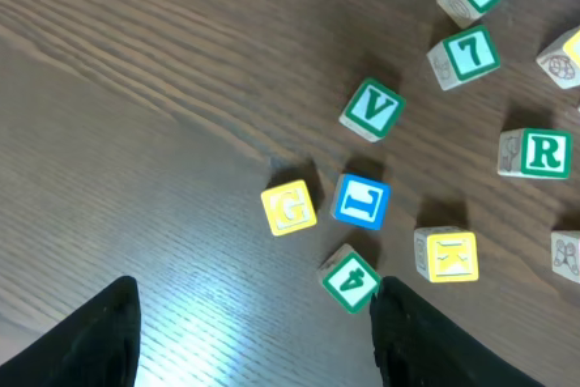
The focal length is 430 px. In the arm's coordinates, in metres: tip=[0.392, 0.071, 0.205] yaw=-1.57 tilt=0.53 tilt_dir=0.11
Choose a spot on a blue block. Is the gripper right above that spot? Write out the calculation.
Blue block: pixel (361, 199)
Where the gripper would land: (267, 225)
Gap right in the picture: about 0.060 m
Gap up in the picture: about 0.018 m
Picture right, in the arm's axes = (cos(yaw), sin(yaw)) = (cos(-1.57), sin(-1.57)) = (0.001, -1.000)
Picture up, in the arm's axes = (-sin(yaw), cos(yaw)) = (1.000, 0.001)
Move = gap right * picture right + gap up * picture up = 0.060 * (0.001, -1.000) + 0.018 * (1.000, 0.001) = (0.018, -0.060) m
New position = tip + move = (0.392, 0.071) + (0.018, -0.060) = (0.410, 0.011) m
Distance to move = sqrt(0.018^2 + (-0.060)^2) = 0.063 m
Lined up (within 0.02 m)? 0.063 >= 0.02, so no
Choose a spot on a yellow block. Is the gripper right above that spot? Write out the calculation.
Yellow block: pixel (285, 199)
Where the gripper would land: (267, 225)
Gap right in the picture: about 0.012 m
Gap up in the picture: about 0.017 m
Picture right, in the arm's axes = (cos(yaw), sin(yaw)) = (cos(-1.57), sin(-1.57)) = (0.001, -1.000)
Picture up, in the arm's axes = (-sin(yaw), cos(yaw)) = (1.000, 0.001)
Move = gap right * picture right + gap up * picture up = 0.012 * (0.001, -1.000) + 0.017 * (1.000, 0.001) = (0.017, -0.012) m
New position = tip + move = (0.392, 0.071) + (0.017, -0.012) = (0.409, 0.059) m
Distance to move = sqrt(0.017^2 + (-0.012)^2) = 0.021 m
Lined up (within 0.02 m)? 0.021 >= 0.02, so no
